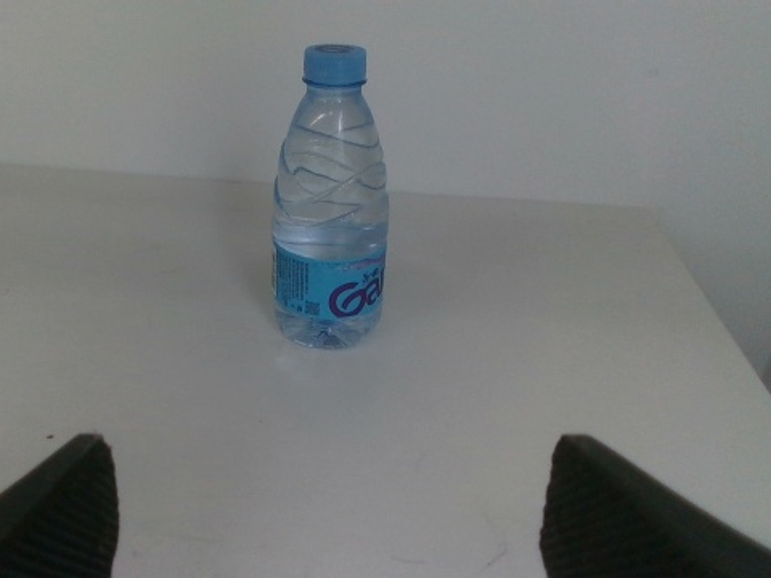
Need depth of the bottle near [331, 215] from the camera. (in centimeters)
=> Estimated at 38.1 cm.
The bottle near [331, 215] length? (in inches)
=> I'd guess 6.5 in.
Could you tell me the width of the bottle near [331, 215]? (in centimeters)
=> Somewhere near 6.1 cm.
